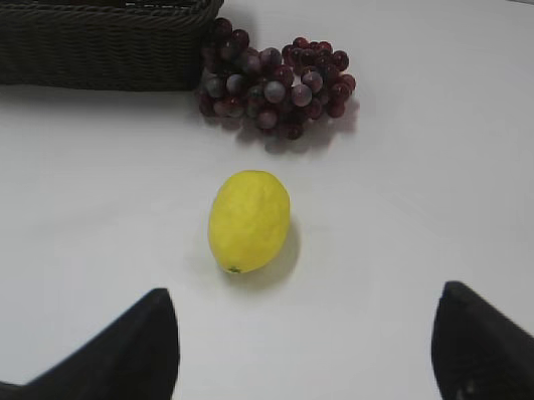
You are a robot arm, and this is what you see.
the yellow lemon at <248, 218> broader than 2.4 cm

yes

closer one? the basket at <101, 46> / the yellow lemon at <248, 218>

the yellow lemon

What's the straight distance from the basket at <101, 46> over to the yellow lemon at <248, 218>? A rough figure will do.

22 cm

